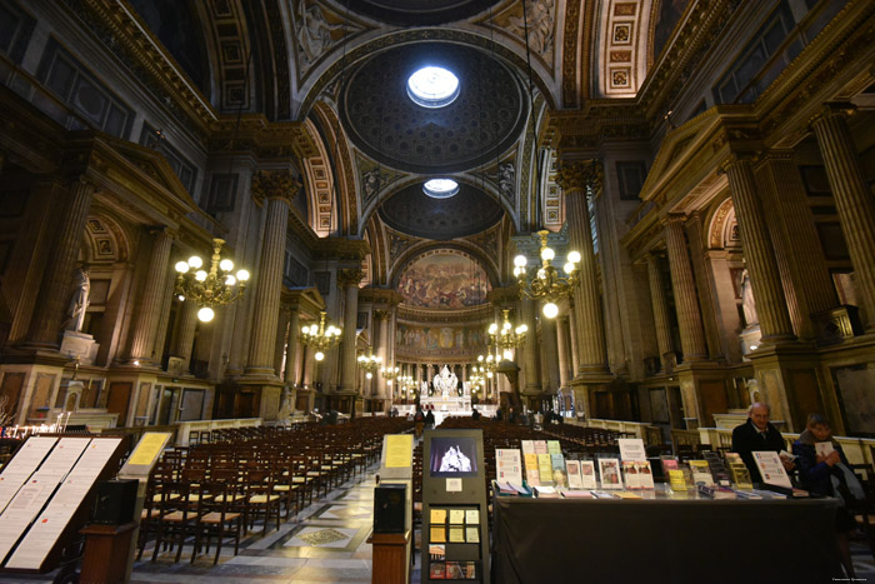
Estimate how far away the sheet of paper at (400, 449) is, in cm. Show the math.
Edges: (398, 434), (398, 468)
Actual span ~ 24.5 cm
Span in the image = 468 - 434 = 34 px
Focal length ~ 400 px
Depth = focal length * actual span / span in the image = 400 * 24.5 / 34 = 288.2 cm
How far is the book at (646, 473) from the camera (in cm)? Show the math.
Edges: (643, 460), (648, 489)
Actual span ~ 20.0 cm
Span in the image = sqrt((648 - 643)**2 + (489 - 460)**2) = 29 px
Depth = focal length * actual span / span in the image = 400 * 20.0 / 29 = 275.9 cm
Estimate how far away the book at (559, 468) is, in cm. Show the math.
Edges: (557, 453), (560, 487)
Actual span ~ 24.4 cm
Span in the image = sqrt((560 - 557)**2 + (487 - 453)**2) = 34 px
Depth = focal length * actual span / span in the image = 400 * 24.4 / 34 = 287.1 cm
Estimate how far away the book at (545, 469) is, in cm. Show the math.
Edges: (544, 453), (546, 485)
Actual span ~ 23.2 cm
Span in the image = sqrt((546 - 544)**2 + (485 - 453)**2) = 32 px
Depth = focal length * actual span / span in the image = 400 * 23.2 / 32 = 290.0 cm
